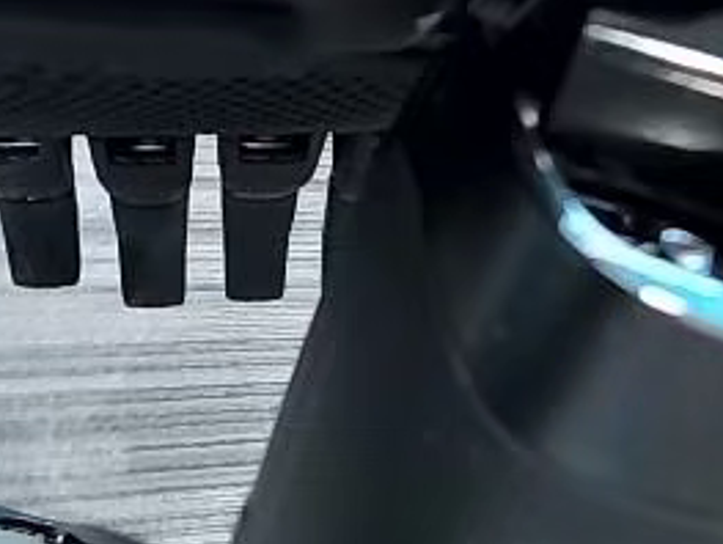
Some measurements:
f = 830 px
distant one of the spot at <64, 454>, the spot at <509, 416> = the spot at <64, 454>
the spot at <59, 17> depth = 5.8 centimetres
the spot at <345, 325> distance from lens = 7.1 centimetres
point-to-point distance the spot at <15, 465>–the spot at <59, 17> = 51.6 centimetres
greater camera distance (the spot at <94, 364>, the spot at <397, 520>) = the spot at <94, 364>
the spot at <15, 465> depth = 51.3 centimetres
